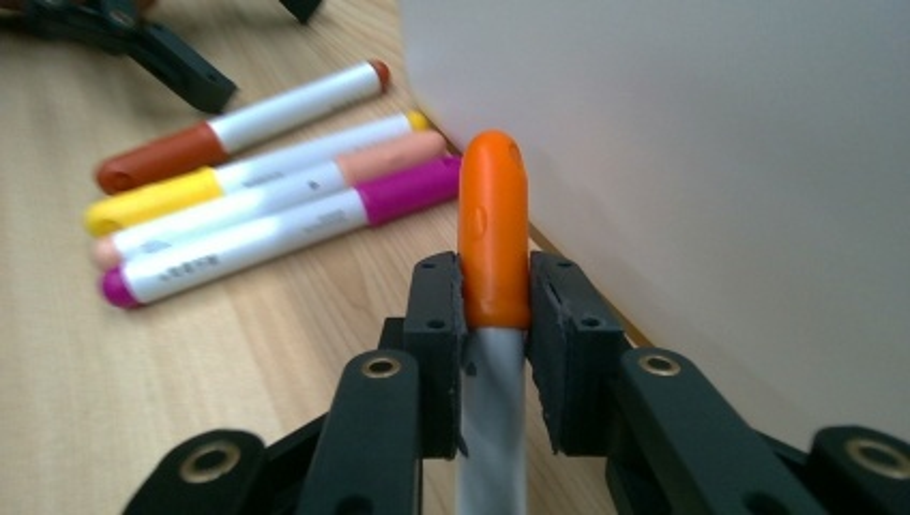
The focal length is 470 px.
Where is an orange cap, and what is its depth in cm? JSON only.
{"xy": [494, 179], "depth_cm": 10.6}
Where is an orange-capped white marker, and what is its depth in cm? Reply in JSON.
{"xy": [215, 138], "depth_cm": 19.4}
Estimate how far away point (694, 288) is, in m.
0.116
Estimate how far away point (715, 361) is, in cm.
12.3
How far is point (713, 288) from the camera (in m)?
0.111
